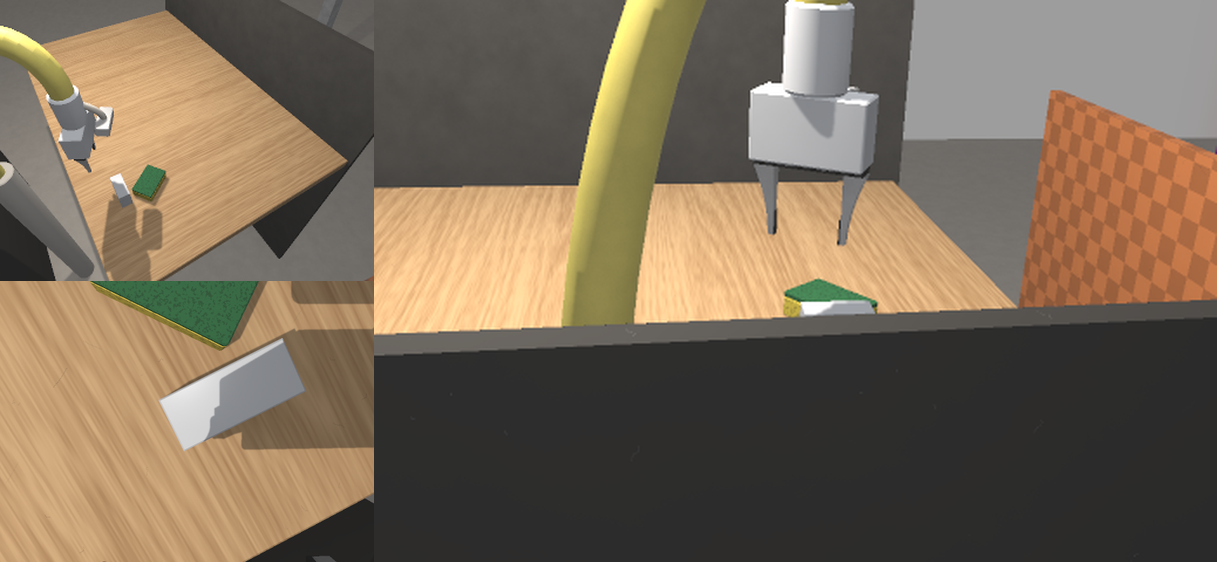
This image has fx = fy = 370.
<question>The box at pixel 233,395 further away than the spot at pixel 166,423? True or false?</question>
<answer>False.</answer>
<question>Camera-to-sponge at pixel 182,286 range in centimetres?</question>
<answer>Approximately 21.2 centimetres.</answer>
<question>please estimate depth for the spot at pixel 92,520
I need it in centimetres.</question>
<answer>Approximately 25.1 centimetres.</answer>
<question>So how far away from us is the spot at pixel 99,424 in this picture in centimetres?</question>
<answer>Approximately 24.6 centimetres.</answer>
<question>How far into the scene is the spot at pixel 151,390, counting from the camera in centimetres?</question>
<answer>Approximately 24.5 centimetres.</answer>
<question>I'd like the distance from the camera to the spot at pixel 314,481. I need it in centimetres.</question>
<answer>Approximately 25.3 centimetres.</answer>
